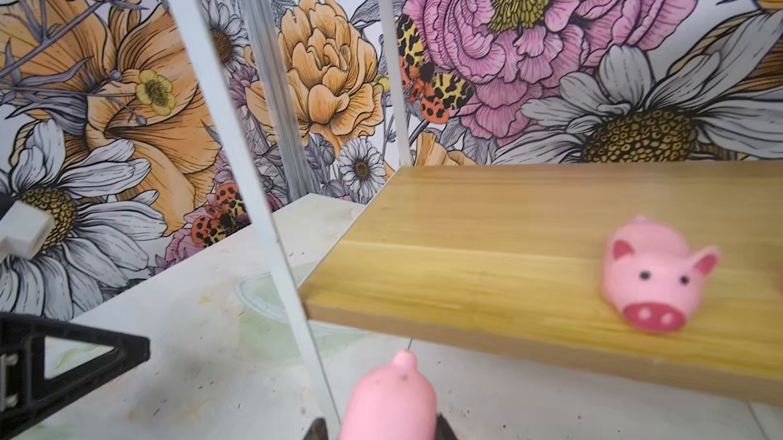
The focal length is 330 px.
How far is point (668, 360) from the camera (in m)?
0.115
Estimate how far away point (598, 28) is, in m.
0.356
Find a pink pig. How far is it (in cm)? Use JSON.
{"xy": [653, 272], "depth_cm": 11.9}
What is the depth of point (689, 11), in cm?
31.1
